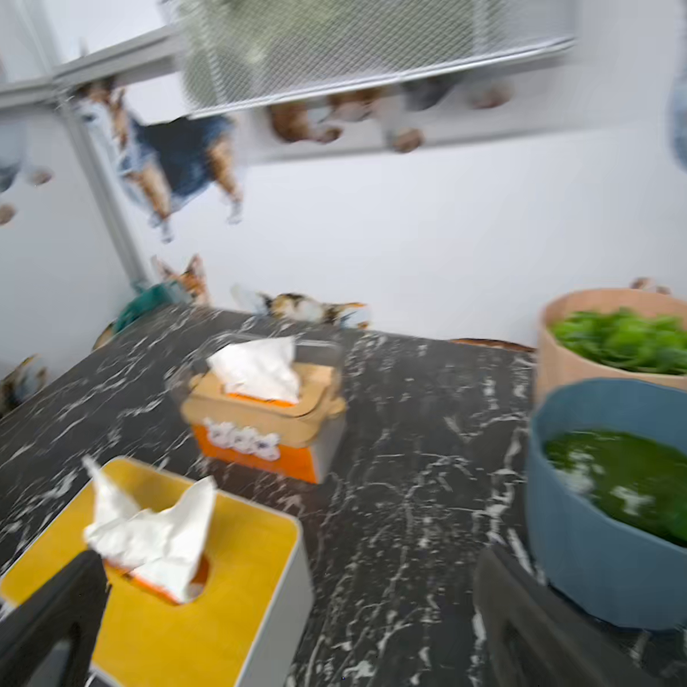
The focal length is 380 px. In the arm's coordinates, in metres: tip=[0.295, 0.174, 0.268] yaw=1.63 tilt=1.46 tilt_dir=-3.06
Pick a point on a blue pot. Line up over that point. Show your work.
Blue pot: at (646, 583)
Spot straight below the gripper: below the image
Error right in the image ≈ 0.184 m
Error up in the image ≈ 0.072 m
Image right, in the arm's axes = (cos(yaw), sin(yaw)) = (cos(1.63), sin(1.63)) = (-0.059, 0.998)
Image up, in the arm's axes = (-sin(yaw), cos(yaw)) = (-0.998, -0.059)
Move = error right × image right + error up × image up = 0.184 × (-0.059, 0.998) + 0.072 × (-0.998, -0.059) = (-0.083, 0.179) m
Goal = tip + move = (0.295, 0.174) + (-0.083, 0.179) = (0.212, 0.353) m
Length of the move = √((-0.083)² + 0.179²) = 0.197 m
Lined up to begin with (within 0.02 m)? 0.197 ≥ 0.02, so no
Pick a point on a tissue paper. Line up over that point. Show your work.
Tissue paper: at (153, 545)
Spot straight below the gripper: below the image
Error right in the image ≈ -0.134 m
Error up in the image ≈ 0.111 m
Image right, in the arm's axes = (cos(yaw), sin(yaw)) = (cos(1.63), sin(1.63)) = (-0.059, 0.998)
Image up, in the arm's axes = (-sin(yaw), cos(yaw)) = (-0.998, -0.059)
Move = error right × image right + error up × image up = -0.134 × (-0.059, 0.998) + 0.111 × (-0.998, -0.059) = (-0.103, -0.140) m
Goal = tip + move = (0.295, 0.174) + (-0.103, -0.140) = (0.192, 0.034) m
Length of the move = √((-0.103)² + (-0.140)²) = 0.174 m
Lined up to begin with (within 0.02 m)? 0.174 ≥ 0.02, so no
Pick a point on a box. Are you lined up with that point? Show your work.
Box: at (279, 437)
Spot straight below the gripper: below the image
Error right in the image ≈ -0.050 m
Error up in the image ≈ 0.229 m
Image right, in the arm's axes = (cos(yaw), sin(yaw)) = (cos(1.63), sin(1.63)) = (-0.059, 0.998)
Image up, in the arm's axes = (-sin(yaw), cos(yaw)) = (-0.998, -0.059)
Move = error right × image right + error up × image up = -0.050 × (-0.059, 0.998) + 0.229 × (-0.998, -0.059) = (-0.226, -0.063) m
Goal = tip + move = (0.295, 0.174) + (-0.226, -0.063) = (0.069, 0.111) m
Length of the move = √((-0.226)² + (-0.063)²) = 0.235 m
Lined up (within 0.02 m)? 0.235 ≥ 0.02, so no
